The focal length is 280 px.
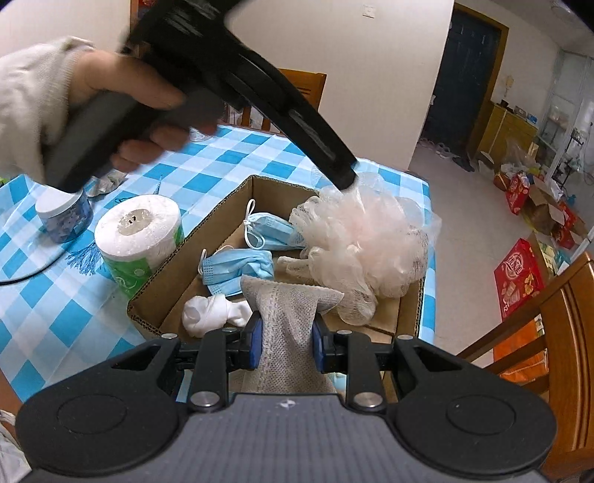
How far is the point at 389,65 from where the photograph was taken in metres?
1.476

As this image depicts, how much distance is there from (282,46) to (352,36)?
0.526m

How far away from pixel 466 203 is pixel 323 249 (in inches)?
93.23

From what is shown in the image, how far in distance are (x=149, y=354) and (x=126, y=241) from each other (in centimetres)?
19.6

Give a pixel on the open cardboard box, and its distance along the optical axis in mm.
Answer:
[222,207], 327 mm

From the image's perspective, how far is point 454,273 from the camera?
143.9 cm

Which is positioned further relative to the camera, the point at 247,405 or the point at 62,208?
the point at 62,208

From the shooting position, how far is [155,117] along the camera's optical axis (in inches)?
5.17

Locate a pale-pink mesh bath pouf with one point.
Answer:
(366, 245)

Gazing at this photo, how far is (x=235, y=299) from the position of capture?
30.5cm

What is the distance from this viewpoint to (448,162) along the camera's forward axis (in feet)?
8.540

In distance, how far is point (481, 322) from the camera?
120.6cm

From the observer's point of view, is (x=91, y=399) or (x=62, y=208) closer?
(x=91, y=399)

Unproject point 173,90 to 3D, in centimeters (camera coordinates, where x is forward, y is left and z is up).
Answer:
(11.4, 5.9, 8.4)

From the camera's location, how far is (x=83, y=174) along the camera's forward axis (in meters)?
0.132

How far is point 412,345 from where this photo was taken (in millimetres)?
90

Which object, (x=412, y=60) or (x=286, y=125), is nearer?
(x=286, y=125)

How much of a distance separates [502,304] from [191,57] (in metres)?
1.799

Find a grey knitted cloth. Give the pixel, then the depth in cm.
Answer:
[286,319], 14.0 cm

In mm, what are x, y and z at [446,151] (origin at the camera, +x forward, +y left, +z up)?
(2741, -1877, 1235)
